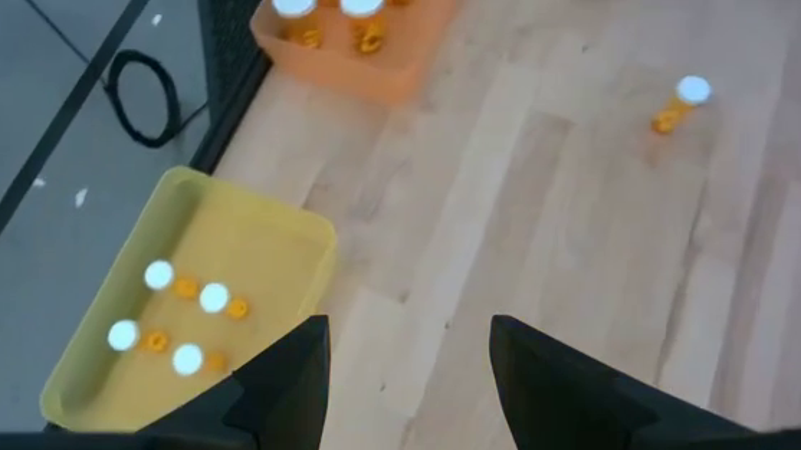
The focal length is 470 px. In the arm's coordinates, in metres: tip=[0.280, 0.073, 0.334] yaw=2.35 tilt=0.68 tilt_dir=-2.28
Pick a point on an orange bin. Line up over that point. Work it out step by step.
Orange bin: pixel (381, 78)
Going straight down, the gripper lands at: (410, 396)
Error right in the image ≈ -0.020 m
Error up in the image ≈ 0.309 m
Image right, in the arm's axes = (cos(yaw), sin(yaw)) = (cos(2.35), sin(2.35)) = (-0.703, 0.711)
Image up, in the arm's axes = (-sin(yaw), cos(yaw)) = (-0.711, -0.703)
Move = error right · image right + error up · image up = -0.020 · (-0.703, 0.711) + 0.309 · (-0.711, -0.703) = (-0.206, -0.231) m
Target = tip + move = (0.280, 0.073) + (-0.206, -0.231) = (0.074, -0.158) m
Length of the move = √((-0.206)² + (-0.231)²) = 0.310 m
Lined up before moving (within 0.02 m)? 0.310 ≥ 0.02, so no
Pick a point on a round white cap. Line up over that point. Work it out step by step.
Round white cap: pixel (189, 354)
Going straight down, the gripper lands at: (410, 396)
Error right in the image ≈ -0.188 m
Error up in the image ≈ 0.033 m
Image right, in the arm's axes = (cos(yaw), sin(yaw)) = (cos(2.35), sin(2.35)) = (-0.703, 0.711)
Image up, in the arm's axes = (-sin(yaw), cos(yaw)) = (-0.711, -0.703)
Move = error right · image right + error up · image up = -0.188 · (-0.703, 0.711) + 0.033 · (-0.711, -0.703) = (0.109, -0.157) m
Target = tip + move = (0.280, 0.073) + (0.109, -0.157) = (0.389, -0.084) m
Length of the move = √(0.109² + (-0.157)²) = 0.191 m
Lined up before moving (within 0.02 m)? 0.191 ≥ 0.02, so no
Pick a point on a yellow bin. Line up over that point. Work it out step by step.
Yellow bin: pixel (240, 240)
Going straight down, the gripper lands at: (410, 396)
Error right in the image ≈ -0.174 m
Error up in the image ≈ 0.159 m
Image right, in the arm's axes = (cos(yaw), sin(yaw)) = (cos(2.35), sin(2.35)) = (-0.703, 0.711)
Image up, in the arm's axes = (-sin(yaw), cos(yaw)) = (-0.711, -0.703)
Move = error right · image right + error up · image up = -0.174 · (-0.703, 0.711) + 0.159 · (-0.711, -0.703) = (0.009, -0.235) m
Target = tip + move = (0.280, 0.073) + (0.009, -0.235) = (0.289, -0.162) m
Length of the move = √(0.009² + (-0.235)²) = 0.235 m
Lined up before moving (within 0.02 m)? 0.235 ≥ 0.02, so no
